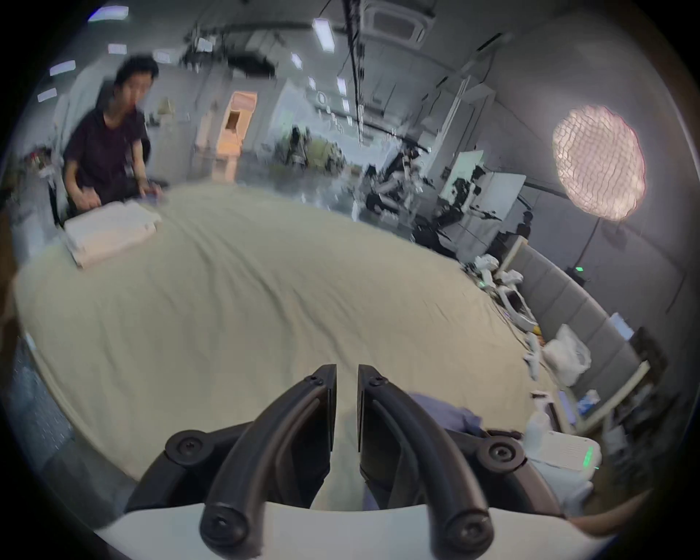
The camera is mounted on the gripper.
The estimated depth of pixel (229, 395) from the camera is 19.6 cm.
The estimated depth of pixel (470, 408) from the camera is 30.4 cm.
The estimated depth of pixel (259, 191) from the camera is 91.1 cm.
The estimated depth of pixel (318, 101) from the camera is 499.2 cm.
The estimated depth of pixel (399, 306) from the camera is 50.8 cm.
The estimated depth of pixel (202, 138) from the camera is 432.1 cm.
